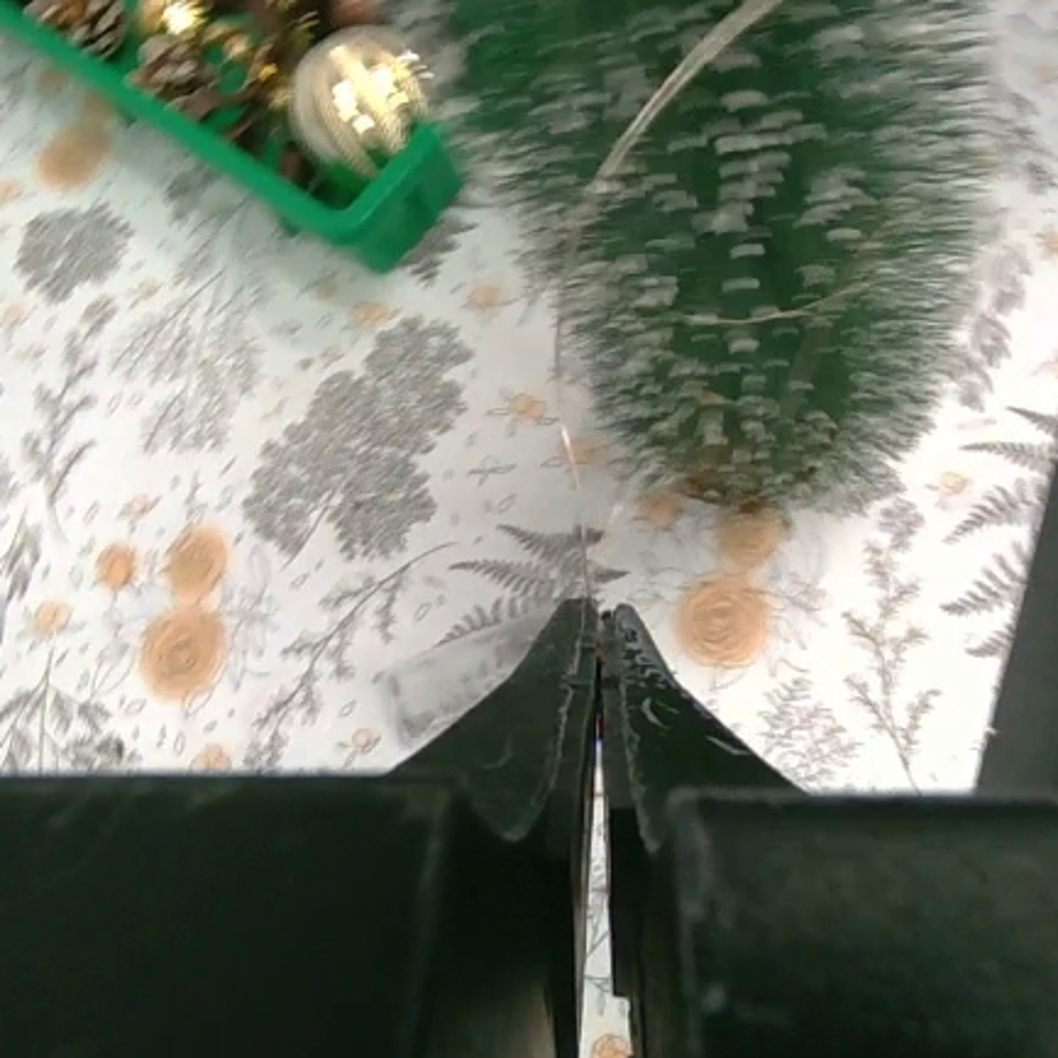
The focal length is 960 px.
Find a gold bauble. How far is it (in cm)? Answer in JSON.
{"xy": [169, 10], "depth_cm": 50.0}
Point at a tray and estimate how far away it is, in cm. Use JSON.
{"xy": [423, 186], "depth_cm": 43.8}
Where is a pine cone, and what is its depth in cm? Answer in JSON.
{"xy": [81, 3], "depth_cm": 49.6}
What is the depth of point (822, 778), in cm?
37.9
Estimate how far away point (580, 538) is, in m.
0.419
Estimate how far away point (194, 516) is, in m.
0.441
